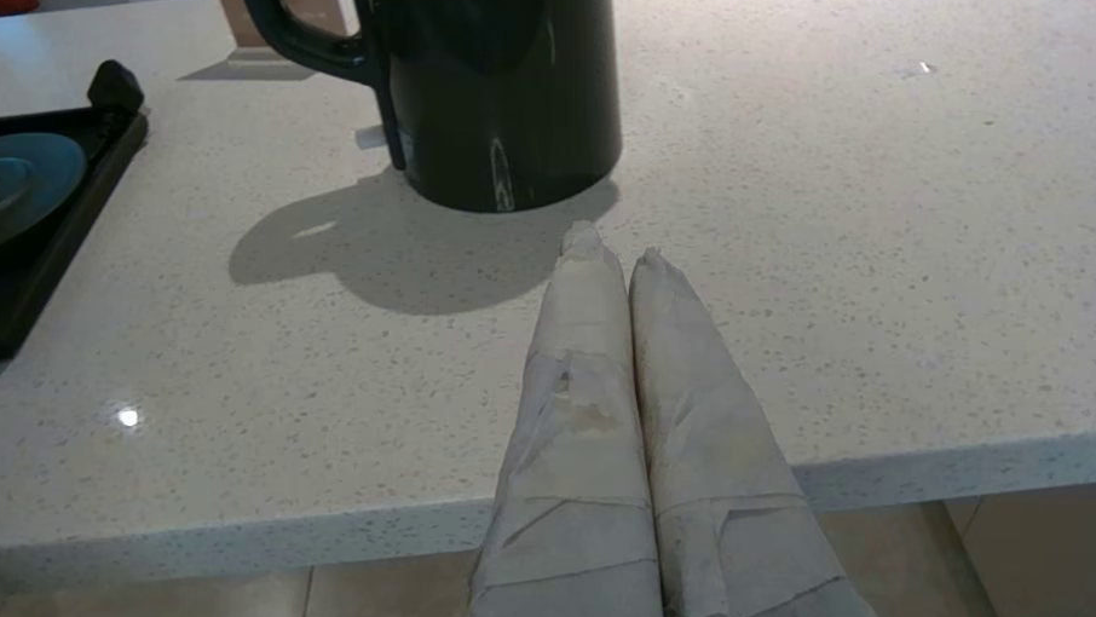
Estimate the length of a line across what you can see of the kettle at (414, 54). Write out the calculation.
True size ≈ 18.0 cm
Opposite edges: (280, 54), (616, 54)
Apparent size = 616 − 280 = 336 px
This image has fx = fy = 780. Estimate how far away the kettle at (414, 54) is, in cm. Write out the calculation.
Depth = focal length × true size / apparent size = 780 × 18.0 / 336 = 41.8 cm
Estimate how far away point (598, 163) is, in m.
0.45
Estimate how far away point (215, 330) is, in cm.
39.8
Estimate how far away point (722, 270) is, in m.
0.40
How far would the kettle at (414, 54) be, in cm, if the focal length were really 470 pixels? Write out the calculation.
Depth = focal length × true size / apparent size = 470 × 18.0 / 336 = 25.2 cm
